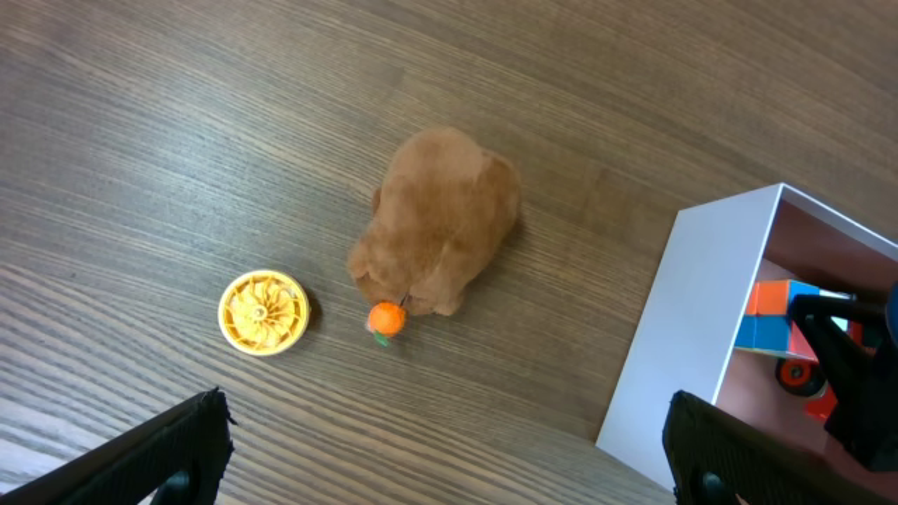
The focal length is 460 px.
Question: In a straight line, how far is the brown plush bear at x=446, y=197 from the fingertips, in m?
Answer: The gap is 0.150 metres.

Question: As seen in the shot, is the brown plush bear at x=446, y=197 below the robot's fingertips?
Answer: No.

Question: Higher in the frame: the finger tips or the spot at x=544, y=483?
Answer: The finger tips are higher in the frame.

